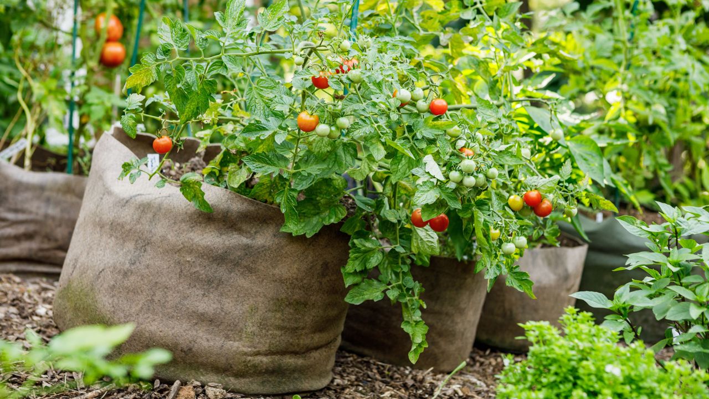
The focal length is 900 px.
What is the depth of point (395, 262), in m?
1.342
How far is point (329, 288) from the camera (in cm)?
137.6
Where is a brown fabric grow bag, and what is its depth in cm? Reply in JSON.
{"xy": [203, 278], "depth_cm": 132.2}
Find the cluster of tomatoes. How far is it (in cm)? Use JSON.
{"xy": [111, 40], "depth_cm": 200.3}
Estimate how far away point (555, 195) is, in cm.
130.3
